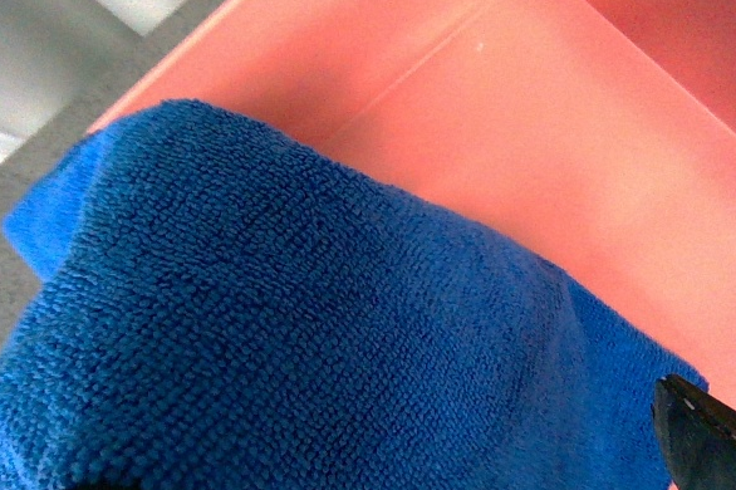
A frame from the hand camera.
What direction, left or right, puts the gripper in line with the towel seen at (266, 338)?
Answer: Should be left.
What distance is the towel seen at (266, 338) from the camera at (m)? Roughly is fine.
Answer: The camera is 0.09 m from the towel seen at (266, 338).
